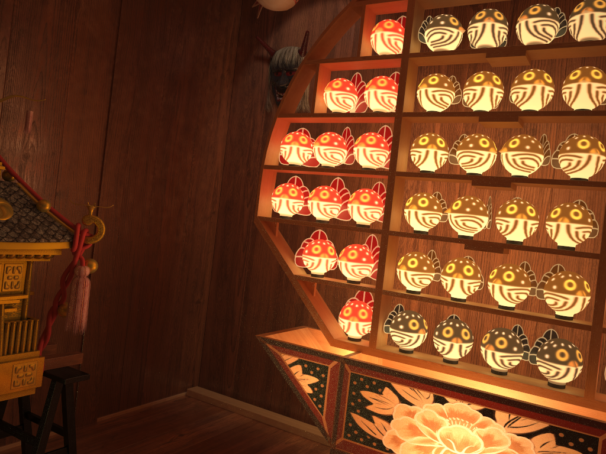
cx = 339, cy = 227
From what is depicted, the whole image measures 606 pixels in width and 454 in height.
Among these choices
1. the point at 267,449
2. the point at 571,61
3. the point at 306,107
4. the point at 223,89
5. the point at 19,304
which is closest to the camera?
the point at 19,304

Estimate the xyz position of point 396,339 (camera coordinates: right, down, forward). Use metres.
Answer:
(0.20, 0.41, 1.89)

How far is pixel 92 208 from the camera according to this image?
179 cm

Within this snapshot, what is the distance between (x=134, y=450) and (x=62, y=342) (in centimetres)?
58

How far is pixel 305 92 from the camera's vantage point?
9.46 feet

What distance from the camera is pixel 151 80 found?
8.66ft

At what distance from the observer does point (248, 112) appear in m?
3.09

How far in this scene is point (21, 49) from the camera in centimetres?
208

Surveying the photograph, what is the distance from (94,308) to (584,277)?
2207 millimetres

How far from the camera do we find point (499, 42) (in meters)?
1.83

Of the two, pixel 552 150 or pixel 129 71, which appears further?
pixel 129 71

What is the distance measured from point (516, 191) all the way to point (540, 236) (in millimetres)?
221

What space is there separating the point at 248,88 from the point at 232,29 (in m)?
0.37

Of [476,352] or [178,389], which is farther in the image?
[178,389]

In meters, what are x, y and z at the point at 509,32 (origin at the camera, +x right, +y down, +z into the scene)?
(0.77, -0.89, 2.38)

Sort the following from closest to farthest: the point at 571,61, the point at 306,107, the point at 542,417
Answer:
the point at 542,417
the point at 571,61
the point at 306,107

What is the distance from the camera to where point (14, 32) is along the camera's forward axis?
2054 millimetres

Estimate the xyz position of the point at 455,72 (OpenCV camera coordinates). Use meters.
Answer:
(0.55, -0.74, 2.49)

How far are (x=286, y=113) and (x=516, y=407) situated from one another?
145 cm

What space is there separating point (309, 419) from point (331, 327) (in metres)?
0.96

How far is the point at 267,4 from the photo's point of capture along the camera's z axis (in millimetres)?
1986

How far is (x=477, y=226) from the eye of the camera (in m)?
1.80

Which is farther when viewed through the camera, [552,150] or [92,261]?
[552,150]
